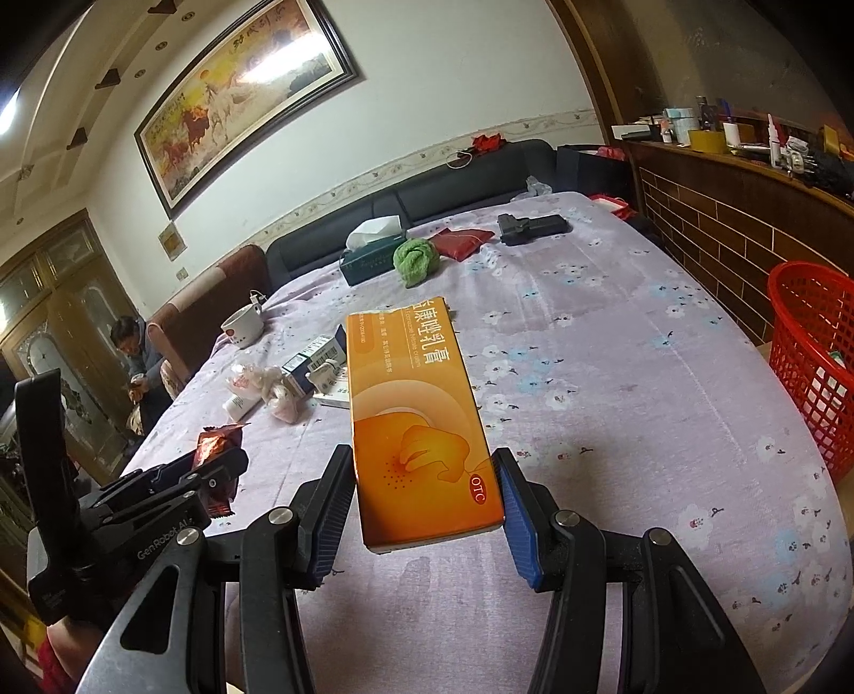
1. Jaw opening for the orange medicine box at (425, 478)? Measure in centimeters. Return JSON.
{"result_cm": 4}
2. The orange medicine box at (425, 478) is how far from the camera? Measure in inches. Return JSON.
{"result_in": 4}
